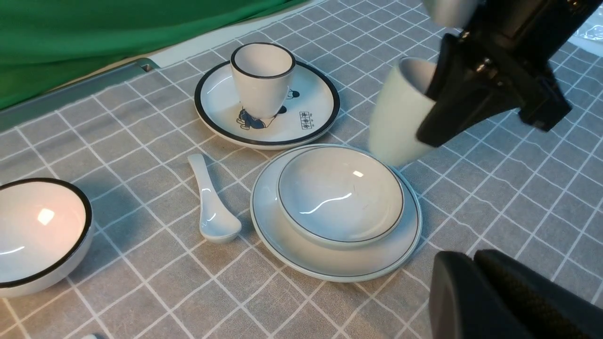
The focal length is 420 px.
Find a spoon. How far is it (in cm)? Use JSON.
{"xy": [218, 222], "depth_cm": 43.7}
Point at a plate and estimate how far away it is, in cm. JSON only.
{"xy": [302, 121], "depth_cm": 55.8}
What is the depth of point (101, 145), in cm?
50.1
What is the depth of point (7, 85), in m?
0.521
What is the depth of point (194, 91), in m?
0.583
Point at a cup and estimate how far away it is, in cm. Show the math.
Pixel: (262, 62)
Endpoints: (249, 114), (267, 43)
Size in pixels = √((267 - 249)² + (114 - 43)²) = 73 px
True size ≈ 9.1 cm
Distance from the camera = focal length × true size / size in pixels = 420 × 9.1 / 73 = 52.4 cm
